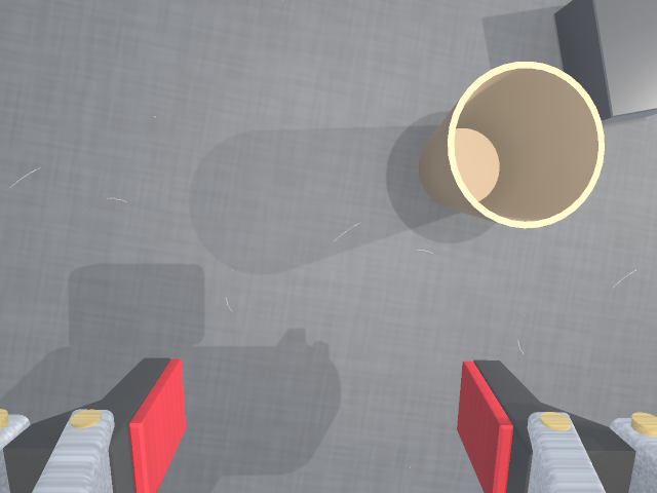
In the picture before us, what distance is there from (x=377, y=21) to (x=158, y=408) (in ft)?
0.87

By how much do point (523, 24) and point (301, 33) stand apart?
136 mm

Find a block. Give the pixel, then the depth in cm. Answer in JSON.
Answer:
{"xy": [612, 54], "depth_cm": 27.0}

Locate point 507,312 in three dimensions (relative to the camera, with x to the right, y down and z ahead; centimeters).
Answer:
(11.1, 4.1, 30.5)

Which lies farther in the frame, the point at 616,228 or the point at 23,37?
the point at 616,228

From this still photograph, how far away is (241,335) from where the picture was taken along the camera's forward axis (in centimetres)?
28.7

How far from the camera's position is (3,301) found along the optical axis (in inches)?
10.67

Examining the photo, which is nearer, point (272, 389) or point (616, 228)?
point (272, 389)

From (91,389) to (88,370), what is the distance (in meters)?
0.01

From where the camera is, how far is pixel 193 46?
27.9cm

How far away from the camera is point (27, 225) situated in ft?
0.89

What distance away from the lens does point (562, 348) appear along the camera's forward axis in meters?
0.31

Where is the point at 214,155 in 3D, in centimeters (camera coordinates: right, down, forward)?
(-6.5, -5.2, 28.2)

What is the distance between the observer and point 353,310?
0.29m

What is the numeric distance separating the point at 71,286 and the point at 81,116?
3.71 inches

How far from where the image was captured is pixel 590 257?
0.31m

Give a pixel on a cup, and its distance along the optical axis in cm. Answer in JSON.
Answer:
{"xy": [516, 148], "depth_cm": 27.9}

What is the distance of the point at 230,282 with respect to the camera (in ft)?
0.94
